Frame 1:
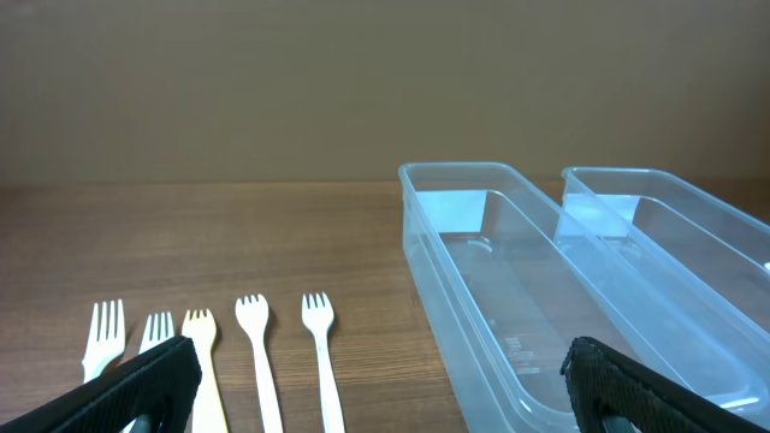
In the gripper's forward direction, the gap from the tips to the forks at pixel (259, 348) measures 170 millimetres.
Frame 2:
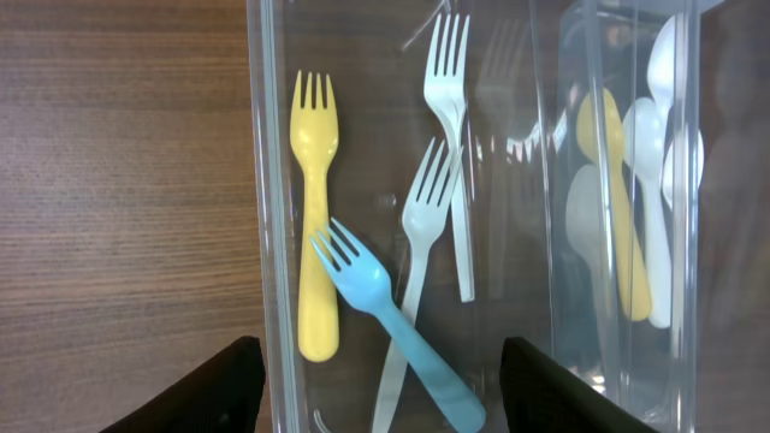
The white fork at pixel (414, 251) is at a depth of 236 millimetres.
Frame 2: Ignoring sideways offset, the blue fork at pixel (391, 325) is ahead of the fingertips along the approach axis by 97 millimetres.
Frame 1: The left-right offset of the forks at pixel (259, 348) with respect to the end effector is 104 millimetres to the left.
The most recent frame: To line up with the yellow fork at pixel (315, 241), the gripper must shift left.
